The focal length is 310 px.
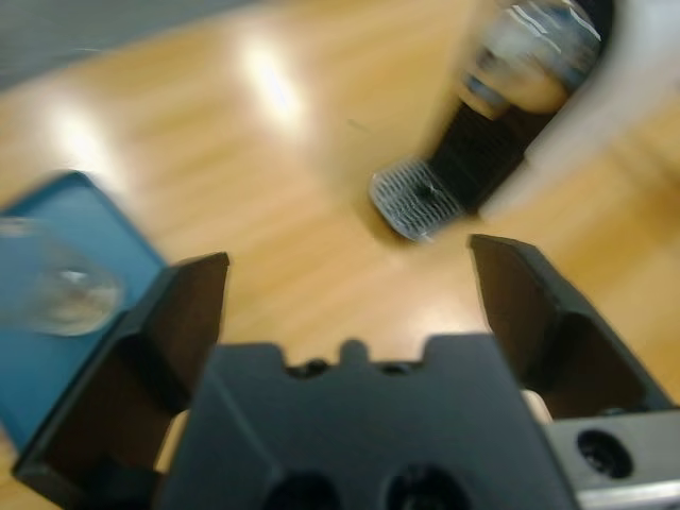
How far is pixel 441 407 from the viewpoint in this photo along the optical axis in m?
0.047

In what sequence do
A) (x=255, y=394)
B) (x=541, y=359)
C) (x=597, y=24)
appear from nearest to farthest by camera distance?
1. (x=255, y=394)
2. (x=541, y=359)
3. (x=597, y=24)

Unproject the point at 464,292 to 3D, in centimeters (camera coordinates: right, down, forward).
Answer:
(11.4, 1.7, 30.5)

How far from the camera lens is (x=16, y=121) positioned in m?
0.335

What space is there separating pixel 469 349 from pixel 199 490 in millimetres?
45

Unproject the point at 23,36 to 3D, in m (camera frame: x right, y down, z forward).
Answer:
(-1.469, -1.087, 1.326)

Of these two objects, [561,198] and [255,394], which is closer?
[255,394]

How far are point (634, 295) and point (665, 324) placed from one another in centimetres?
4.0

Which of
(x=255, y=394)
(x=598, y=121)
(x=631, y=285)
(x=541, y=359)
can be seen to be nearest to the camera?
(x=255, y=394)

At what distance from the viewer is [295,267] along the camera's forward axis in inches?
11.88

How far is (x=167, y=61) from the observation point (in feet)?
1.250

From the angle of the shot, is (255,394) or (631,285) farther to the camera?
(631,285)

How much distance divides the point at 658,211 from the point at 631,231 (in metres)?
0.052

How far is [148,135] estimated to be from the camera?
342 millimetres

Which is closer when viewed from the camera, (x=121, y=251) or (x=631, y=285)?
(x=121, y=251)

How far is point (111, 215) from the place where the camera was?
11.96 inches

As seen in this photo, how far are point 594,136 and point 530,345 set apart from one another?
8.40 inches

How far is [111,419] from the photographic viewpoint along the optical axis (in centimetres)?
6.5

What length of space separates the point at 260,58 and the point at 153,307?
42.5cm

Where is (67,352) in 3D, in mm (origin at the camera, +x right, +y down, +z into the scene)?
(-234, 64, 260)

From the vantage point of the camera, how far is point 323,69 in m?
0.395

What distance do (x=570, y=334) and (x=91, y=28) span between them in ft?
6.800

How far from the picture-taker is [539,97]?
0.631ft
